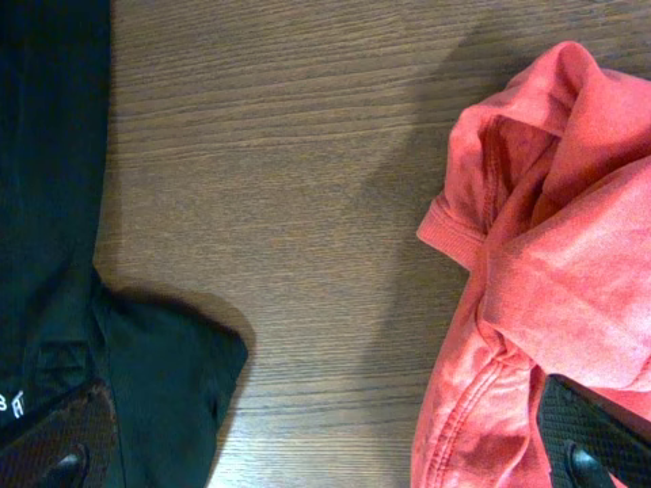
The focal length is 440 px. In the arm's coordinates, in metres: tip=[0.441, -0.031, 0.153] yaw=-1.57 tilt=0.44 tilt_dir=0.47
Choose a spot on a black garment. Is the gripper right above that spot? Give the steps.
Black garment: at (12, 327)
Going straight down, the gripper lands at: (386, 284)
Error right in the picture ≈ -0.246 m
Error up in the picture ≈ -0.038 m
Picture right, in the arm's axes = (cos(yaw), sin(yaw)) = (cos(-1.57), sin(-1.57)) = (0.001, -1.000)
Picture up, in the arm's axes = (-sin(yaw), cos(yaw)) = (1.000, 0.001)
Move = error right × picture right + error up × picture up = -0.246 × (0.001, -1.000) + (-0.038) × (1.000, 0.001) = (-0.038, 0.246) m
Goal = tip + move = (0.441, -0.031) + (-0.038, 0.246) = (0.403, 0.215) m
Length of the move = √((-0.038)² + 0.246²) = 0.249 m
Lined up (within 0.02 m)? 0.249 ≥ 0.02, so no
